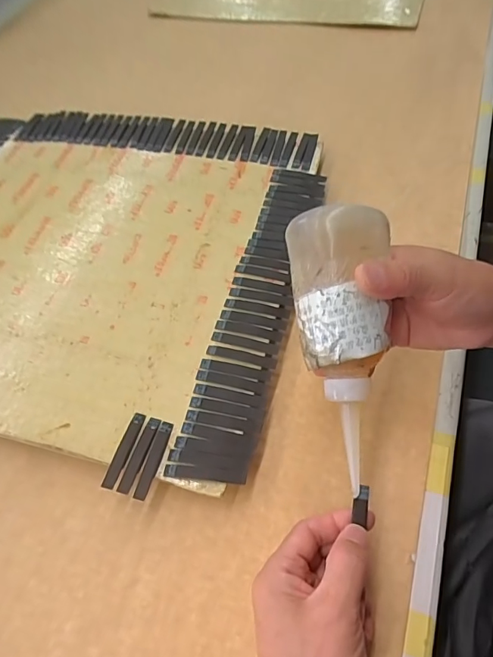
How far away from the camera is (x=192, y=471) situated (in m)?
0.33

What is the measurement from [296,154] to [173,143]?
14.6cm

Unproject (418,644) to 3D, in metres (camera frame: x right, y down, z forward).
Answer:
(0.108, 0.198, 0.279)

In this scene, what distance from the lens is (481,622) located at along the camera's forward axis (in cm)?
37.0

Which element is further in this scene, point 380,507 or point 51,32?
point 51,32

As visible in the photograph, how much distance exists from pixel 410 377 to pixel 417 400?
0.066 feet

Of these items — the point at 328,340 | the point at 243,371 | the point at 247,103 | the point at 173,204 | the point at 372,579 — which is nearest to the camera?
the point at 328,340

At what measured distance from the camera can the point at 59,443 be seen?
1.118 feet

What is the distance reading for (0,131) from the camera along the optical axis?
588 mm

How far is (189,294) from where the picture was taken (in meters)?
0.42

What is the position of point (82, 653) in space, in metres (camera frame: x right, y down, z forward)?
(-0.108, 0.213, 0.293)

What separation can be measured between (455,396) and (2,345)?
1.277ft

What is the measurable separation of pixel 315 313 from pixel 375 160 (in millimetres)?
320

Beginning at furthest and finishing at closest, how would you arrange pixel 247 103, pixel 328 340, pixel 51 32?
pixel 51 32 > pixel 247 103 > pixel 328 340

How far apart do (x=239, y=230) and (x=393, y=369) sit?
0.671ft

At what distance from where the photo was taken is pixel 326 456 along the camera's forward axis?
34.5 cm

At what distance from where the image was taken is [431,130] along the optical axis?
53.7cm

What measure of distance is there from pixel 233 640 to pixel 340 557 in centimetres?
10.8

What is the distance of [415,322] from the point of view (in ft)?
1.03

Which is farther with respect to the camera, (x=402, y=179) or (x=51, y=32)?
(x=51, y=32)

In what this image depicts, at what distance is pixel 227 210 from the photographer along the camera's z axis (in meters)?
0.47

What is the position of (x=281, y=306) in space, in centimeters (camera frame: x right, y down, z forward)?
(3.2, -2.0, 40.1)
